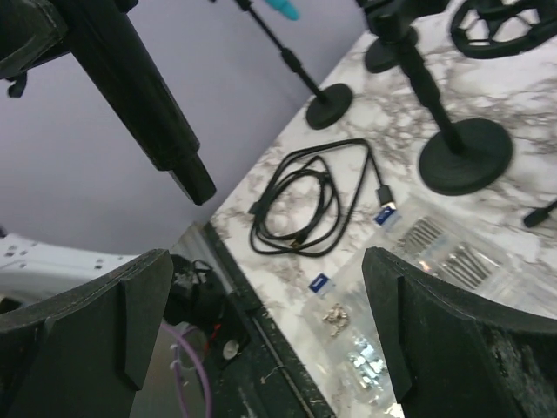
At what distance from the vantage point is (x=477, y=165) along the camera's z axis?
39.4 cm

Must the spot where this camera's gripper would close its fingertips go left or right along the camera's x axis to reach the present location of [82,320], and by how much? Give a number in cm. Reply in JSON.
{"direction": "left", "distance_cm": 4.2}

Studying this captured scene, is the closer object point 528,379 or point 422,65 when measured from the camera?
point 528,379

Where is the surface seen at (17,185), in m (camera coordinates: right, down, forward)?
(-0.487, -0.046, 0.625)

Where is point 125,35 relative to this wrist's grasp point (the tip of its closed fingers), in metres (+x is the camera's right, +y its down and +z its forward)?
(-0.068, -0.104, 0.013)

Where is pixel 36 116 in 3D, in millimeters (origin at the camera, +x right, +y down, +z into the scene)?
(-434, -168, 599)

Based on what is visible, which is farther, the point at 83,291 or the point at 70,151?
the point at 70,151

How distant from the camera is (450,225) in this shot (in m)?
0.392

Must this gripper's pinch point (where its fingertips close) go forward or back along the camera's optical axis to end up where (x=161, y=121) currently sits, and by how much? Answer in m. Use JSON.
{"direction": "forward", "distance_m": 0.037}

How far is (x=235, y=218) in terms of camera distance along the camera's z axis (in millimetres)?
709

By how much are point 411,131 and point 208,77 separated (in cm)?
42.3

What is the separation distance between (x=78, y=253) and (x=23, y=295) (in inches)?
3.39

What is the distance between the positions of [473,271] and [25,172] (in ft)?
2.412

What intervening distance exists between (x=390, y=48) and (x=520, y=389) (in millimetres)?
324

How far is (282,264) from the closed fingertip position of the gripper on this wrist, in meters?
0.402

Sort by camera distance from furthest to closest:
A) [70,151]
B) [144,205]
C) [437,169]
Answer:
[144,205]
[70,151]
[437,169]

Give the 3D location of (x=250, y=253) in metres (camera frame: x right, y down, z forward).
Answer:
(-0.055, 0.077, 0.614)

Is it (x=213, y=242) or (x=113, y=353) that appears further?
(x=213, y=242)

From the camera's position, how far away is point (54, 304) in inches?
3.35

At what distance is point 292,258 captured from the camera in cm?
53.7

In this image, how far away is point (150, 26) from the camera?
62.1 cm

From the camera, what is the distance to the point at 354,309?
413mm

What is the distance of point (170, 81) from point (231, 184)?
259 mm

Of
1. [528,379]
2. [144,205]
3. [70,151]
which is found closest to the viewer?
[528,379]

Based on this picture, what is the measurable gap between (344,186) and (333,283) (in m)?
0.169

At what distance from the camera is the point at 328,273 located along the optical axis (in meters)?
0.476

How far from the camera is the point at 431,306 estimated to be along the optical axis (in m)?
0.084
